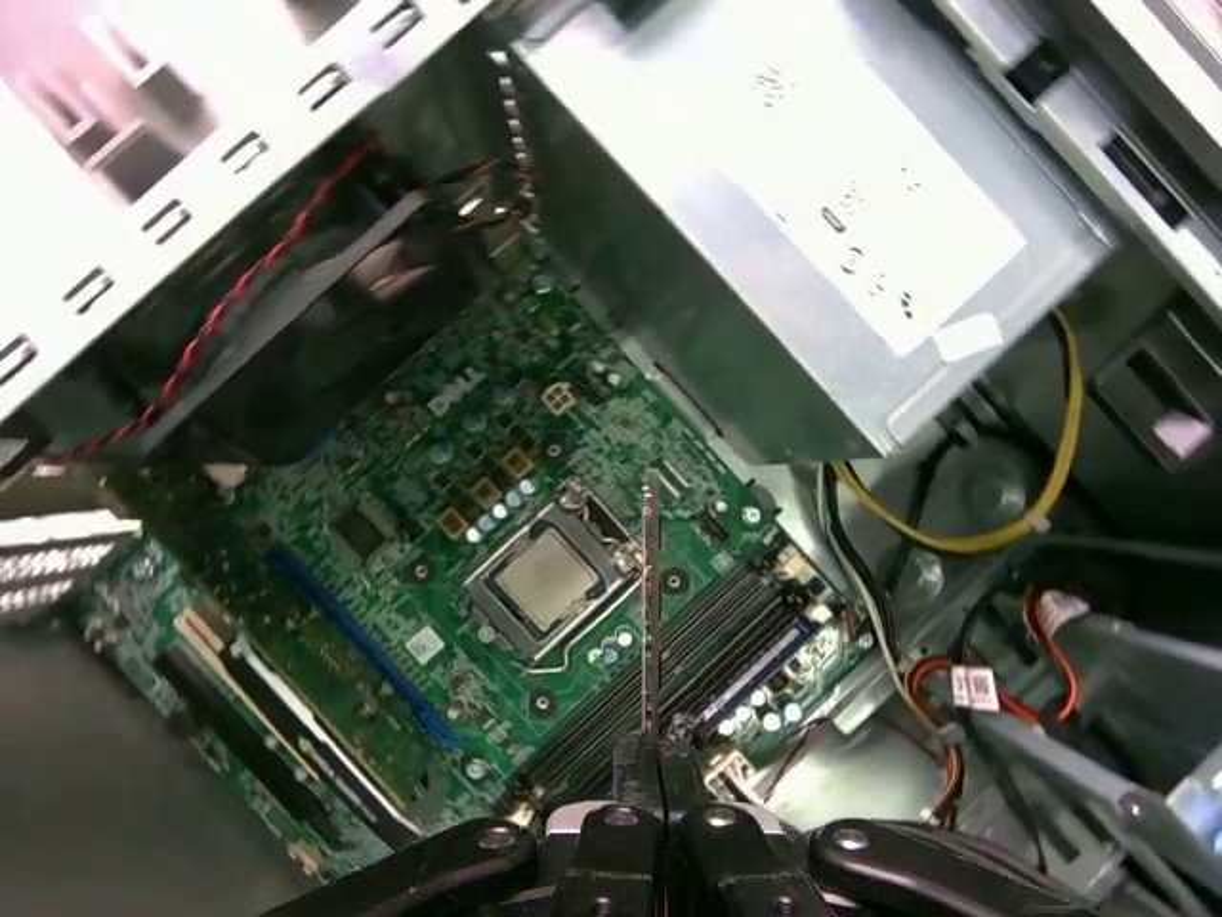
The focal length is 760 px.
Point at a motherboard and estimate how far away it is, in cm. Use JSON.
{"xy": [384, 625], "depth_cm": 31.8}
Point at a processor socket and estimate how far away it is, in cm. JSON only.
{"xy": [566, 568], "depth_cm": 31.4}
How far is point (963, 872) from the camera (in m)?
0.100
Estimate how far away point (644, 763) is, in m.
0.144
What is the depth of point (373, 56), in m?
0.165
